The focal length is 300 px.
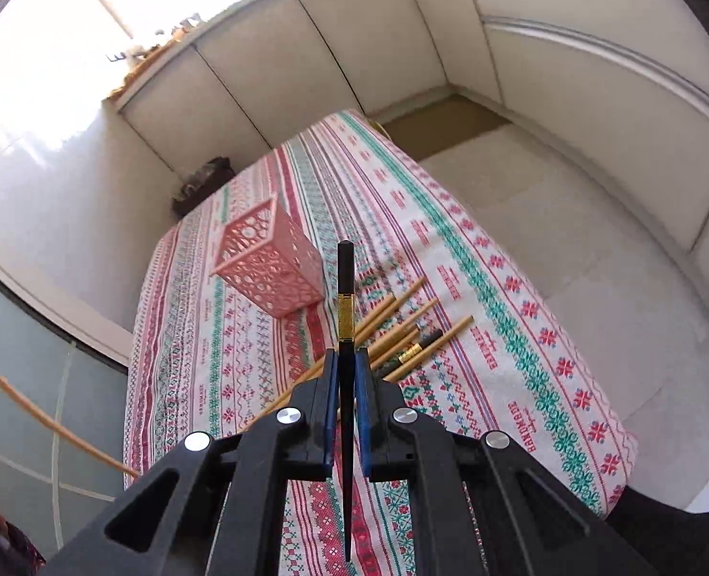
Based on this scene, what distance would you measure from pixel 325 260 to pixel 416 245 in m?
0.11

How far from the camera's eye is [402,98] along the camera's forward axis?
3.349 feet

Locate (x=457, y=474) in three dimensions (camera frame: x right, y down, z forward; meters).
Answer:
(0.023, 0.041, 0.053)

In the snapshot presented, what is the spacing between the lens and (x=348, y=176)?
422 mm

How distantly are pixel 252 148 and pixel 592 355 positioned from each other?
1.26 meters

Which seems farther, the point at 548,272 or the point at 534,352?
the point at 548,272

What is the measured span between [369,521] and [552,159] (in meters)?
0.93

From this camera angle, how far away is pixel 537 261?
543mm

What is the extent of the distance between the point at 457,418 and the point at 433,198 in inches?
9.33

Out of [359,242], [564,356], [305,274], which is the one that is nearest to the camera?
[564,356]

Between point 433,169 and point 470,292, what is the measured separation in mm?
716

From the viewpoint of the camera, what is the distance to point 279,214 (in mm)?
262

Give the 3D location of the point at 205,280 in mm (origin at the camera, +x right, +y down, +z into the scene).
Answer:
(-240, -12, 436)

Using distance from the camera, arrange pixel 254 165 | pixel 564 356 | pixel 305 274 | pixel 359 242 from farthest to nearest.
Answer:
pixel 254 165, pixel 359 242, pixel 305 274, pixel 564 356

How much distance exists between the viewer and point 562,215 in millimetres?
566

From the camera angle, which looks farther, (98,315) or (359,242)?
(98,315)

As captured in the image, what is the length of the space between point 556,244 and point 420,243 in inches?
18.17

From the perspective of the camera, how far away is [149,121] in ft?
2.62

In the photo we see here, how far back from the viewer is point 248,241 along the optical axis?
0.30 meters

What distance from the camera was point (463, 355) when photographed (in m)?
0.21

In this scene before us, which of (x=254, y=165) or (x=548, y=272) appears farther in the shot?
(x=254, y=165)

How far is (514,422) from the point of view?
0.17 meters

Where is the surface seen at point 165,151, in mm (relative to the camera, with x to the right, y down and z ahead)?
(-760, -554, 920)
